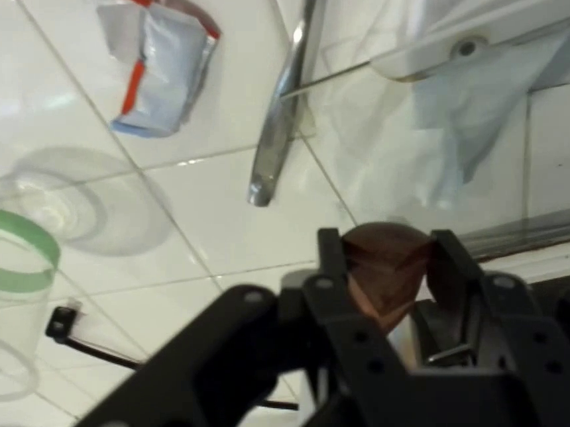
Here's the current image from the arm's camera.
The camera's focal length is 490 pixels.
**Which is closer to the camera if you compare point (254, 273) and point (211, 24)?**
Point (211, 24), I think.

**Can you estimate how far point (453, 302) is from point (309, 161)? In cm, please. Round it.**
Best guess: 15 cm.

**If I'm looking through this camera, how far away is point (453, 302)? In cm, please. Round it.**
About 14 cm.

**Depth estimate for point (309, 161), please. In cm, please. Round it.**
The camera is 28 cm from point (309, 161).

**Which of these two is further from the camera: point (93, 80), point (166, 225)?**
Point (166, 225) is more distant.

**Need depth of point (42, 5) from the camera. In cm, please. Round it.**
22 cm or so.

